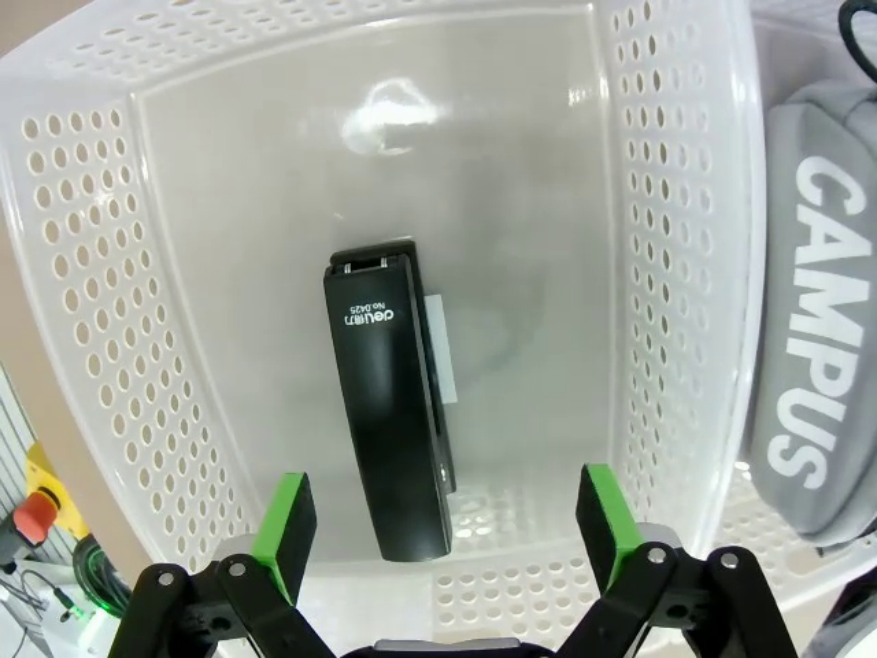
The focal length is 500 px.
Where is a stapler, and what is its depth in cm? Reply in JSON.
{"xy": [388, 402], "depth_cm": 16.5}
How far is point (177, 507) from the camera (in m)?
0.176
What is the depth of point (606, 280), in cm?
19.5
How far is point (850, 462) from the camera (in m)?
0.155
